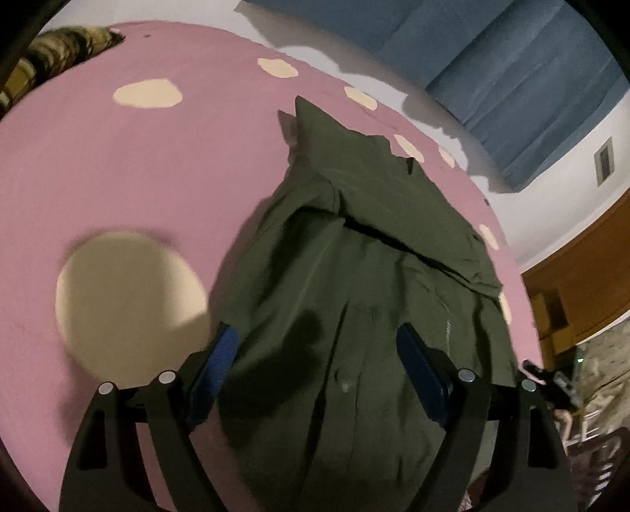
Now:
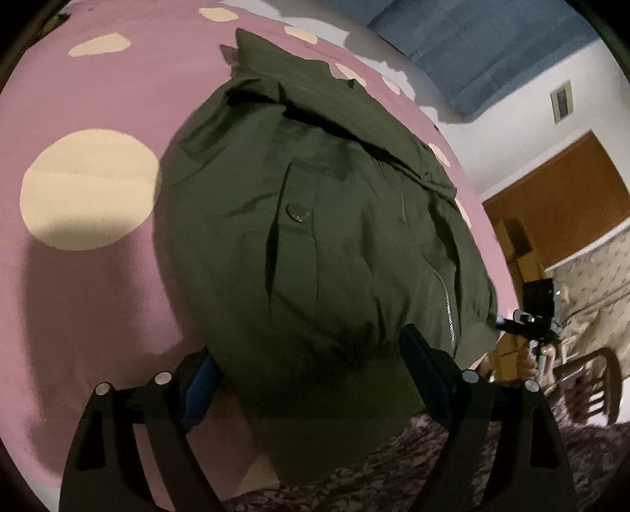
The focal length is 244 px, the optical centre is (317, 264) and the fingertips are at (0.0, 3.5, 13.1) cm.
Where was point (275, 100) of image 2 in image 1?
[334, 212]
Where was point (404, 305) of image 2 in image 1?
[426, 451]
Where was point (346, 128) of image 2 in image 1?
[404, 243]
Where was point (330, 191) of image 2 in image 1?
[382, 335]
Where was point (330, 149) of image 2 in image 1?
[387, 271]
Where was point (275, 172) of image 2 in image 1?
[329, 319]
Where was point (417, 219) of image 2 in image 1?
[460, 338]
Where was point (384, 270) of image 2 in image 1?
[415, 424]
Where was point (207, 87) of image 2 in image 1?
[264, 183]
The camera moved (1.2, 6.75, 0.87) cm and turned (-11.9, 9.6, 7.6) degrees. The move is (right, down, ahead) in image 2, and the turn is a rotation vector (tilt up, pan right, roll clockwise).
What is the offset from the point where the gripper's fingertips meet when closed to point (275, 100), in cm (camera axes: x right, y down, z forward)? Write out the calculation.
Match in image 1: (334, 212)
Lens distortion: too large to triangulate
Depth ≈ 18.8 cm
Right of the camera ≈ -3.9 cm
Down from the camera ≈ -15.3 cm
Offset = (right, down, depth) - fingertips = (-3.9, -15.3, 18.8) - (0.0, 3.5, 13.1) = (-3.9, -18.8, 5.7) cm
Between the fingers? no
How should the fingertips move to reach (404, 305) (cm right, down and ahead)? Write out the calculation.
Match in image 1: (426, 451)
Lens distortion: too large to triangulate
Depth ≈ 15.2 cm
Right of the camera ≈ 5.8 cm
Down from the camera ≈ 2.7 cm
Offset = (right, down, depth) - fingertips = (5.8, 2.7, 15.2) - (0.0, 3.5, 13.1) = (5.8, -0.8, 2.1) cm
Between the fingers? no
